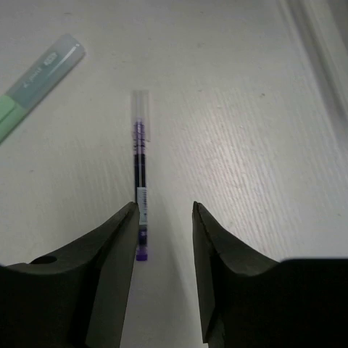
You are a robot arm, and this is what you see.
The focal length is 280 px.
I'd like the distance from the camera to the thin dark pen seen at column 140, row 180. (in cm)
approximately 23.3 cm
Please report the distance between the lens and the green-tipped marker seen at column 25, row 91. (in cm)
approximately 23.5 cm
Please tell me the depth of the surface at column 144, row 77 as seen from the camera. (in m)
approximately 0.247 m
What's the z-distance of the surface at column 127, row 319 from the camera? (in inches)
approximately 8.8 in
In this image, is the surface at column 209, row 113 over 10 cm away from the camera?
yes
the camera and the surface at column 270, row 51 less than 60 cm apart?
yes
